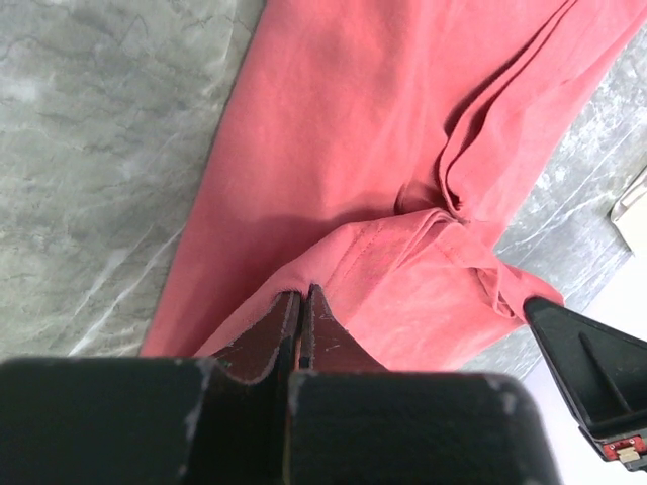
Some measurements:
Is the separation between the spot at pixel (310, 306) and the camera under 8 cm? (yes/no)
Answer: no
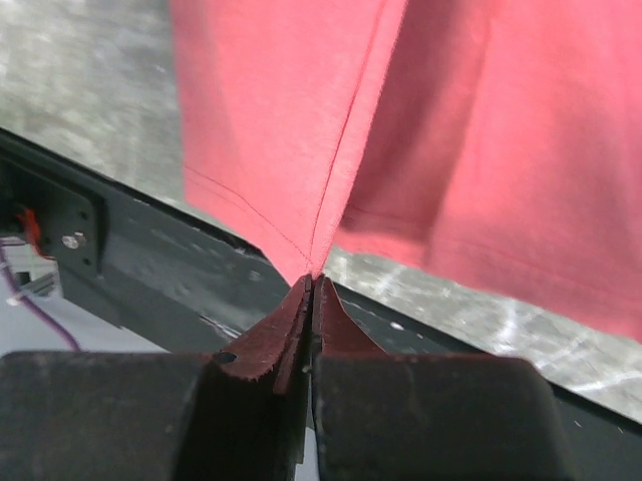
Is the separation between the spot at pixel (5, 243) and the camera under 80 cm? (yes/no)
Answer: yes
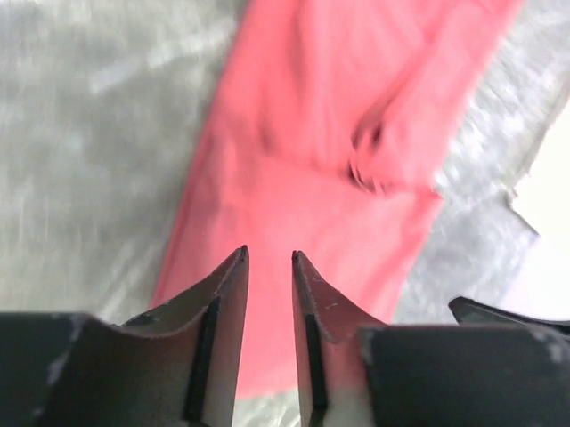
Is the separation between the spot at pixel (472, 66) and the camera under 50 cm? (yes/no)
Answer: yes
